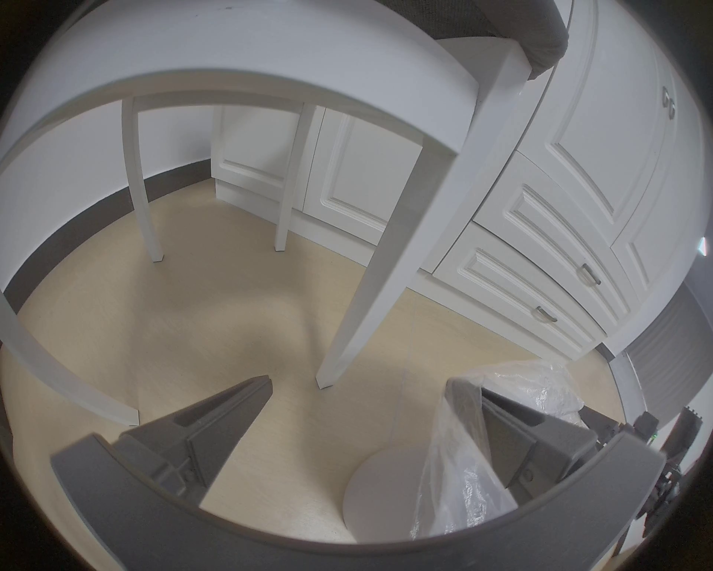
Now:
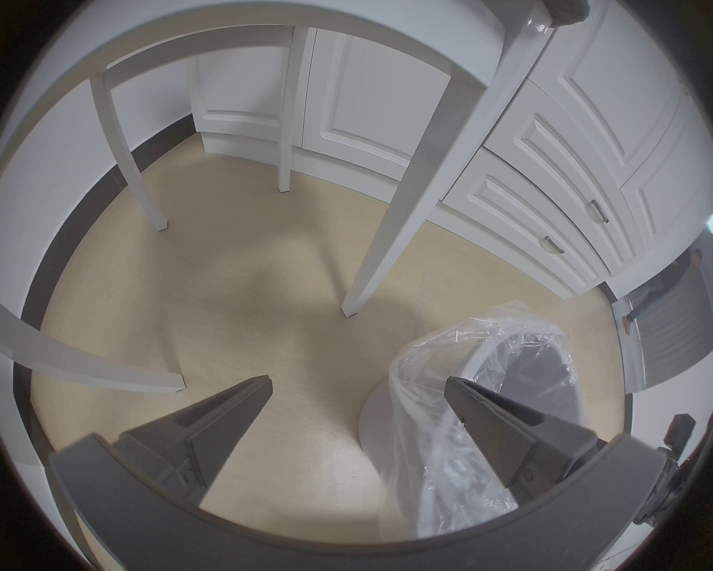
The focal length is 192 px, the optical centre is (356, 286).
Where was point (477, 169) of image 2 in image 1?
[466, 243]
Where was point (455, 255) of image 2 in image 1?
[443, 328]
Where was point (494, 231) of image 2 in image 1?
[484, 304]
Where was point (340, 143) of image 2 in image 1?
[337, 212]
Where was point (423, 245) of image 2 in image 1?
[410, 318]
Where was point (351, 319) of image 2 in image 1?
[325, 391]
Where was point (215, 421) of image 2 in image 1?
on the gripper
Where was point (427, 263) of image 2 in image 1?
[414, 336]
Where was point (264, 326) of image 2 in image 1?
[230, 384]
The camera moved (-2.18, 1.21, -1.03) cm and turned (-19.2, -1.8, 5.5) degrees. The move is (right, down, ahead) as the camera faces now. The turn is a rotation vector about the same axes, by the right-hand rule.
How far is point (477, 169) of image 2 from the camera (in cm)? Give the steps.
Same point in image 1: (466, 243)
Lens distortion: too large to triangulate
Estimated depth ≈ 36.5 cm
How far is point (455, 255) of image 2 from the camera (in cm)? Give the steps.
Same point in image 1: (443, 328)
Lens distortion: too large to triangulate
Estimated depth ≈ 51.3 cm
